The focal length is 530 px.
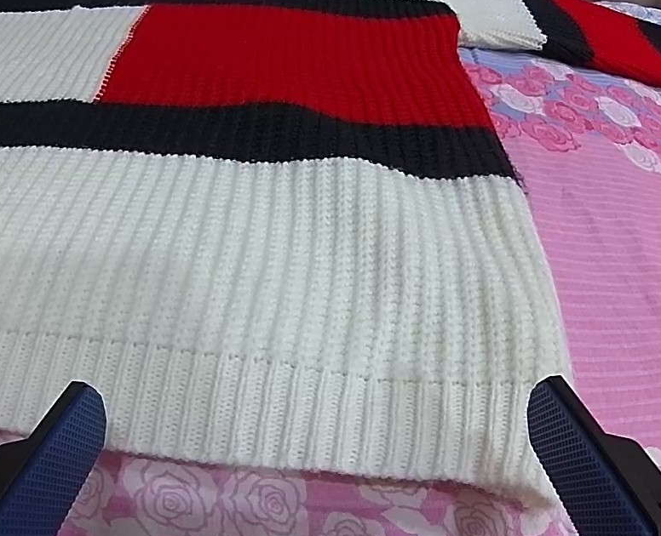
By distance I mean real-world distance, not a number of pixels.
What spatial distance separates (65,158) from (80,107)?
0.051 meters

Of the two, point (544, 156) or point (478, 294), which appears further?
point (544, 156)

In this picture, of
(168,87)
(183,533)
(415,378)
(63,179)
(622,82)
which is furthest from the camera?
(622,82)

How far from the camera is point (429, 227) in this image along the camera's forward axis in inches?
9.46

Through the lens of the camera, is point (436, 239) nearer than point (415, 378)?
No

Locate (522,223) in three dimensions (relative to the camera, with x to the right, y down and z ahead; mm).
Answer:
(96, -22, 249)

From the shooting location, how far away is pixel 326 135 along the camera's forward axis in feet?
0.930

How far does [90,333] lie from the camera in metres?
0.183

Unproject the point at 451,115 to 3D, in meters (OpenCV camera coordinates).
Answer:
(0.078, -0.096, 0.317)

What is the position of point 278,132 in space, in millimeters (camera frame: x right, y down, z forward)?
(-28, -75, 281)

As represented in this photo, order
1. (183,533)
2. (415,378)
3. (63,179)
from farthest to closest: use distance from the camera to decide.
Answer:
(63,179) > (415,378) > (183,533)

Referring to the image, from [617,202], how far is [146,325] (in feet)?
0.950

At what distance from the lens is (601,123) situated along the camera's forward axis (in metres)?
0.378

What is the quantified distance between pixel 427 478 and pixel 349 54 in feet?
0.975

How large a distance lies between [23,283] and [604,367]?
0.259m

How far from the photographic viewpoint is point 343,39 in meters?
0.372

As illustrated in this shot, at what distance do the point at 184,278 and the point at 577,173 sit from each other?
26.2cm

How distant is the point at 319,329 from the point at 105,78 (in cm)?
22.6

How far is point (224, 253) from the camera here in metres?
0.217

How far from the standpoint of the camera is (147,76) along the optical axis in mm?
307

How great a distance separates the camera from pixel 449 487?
167 mm

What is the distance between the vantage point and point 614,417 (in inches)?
7.81

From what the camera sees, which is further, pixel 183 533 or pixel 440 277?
pixel 440 277
